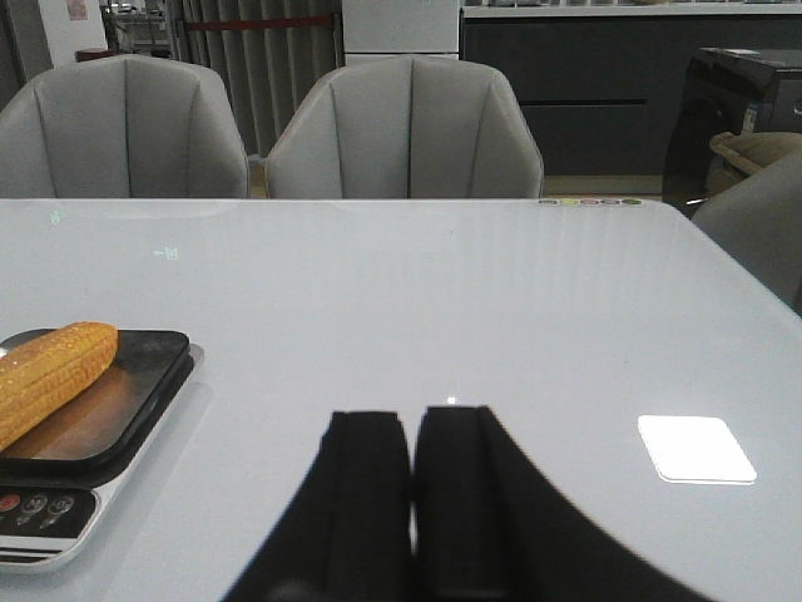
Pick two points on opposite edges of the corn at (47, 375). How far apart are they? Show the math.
Actual size ≈ 4.3 cm
Edge pixels: (25, 344), (67, 402)
Size in pixels = √((67 - 25)² + (402 - 344)²) = 72 px
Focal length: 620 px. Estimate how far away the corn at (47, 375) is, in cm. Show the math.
Distance = focal length · actual size / size in pixels = 620 · 4.3 / 72 = 37.0 cm
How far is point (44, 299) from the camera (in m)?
0.604
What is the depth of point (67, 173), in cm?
113.8
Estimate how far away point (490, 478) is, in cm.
9.3
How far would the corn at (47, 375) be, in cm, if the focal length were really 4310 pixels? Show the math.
Distance = focal length · actual size / size in pixels = 4310 · 4.3 / 72 = 257.4 cm
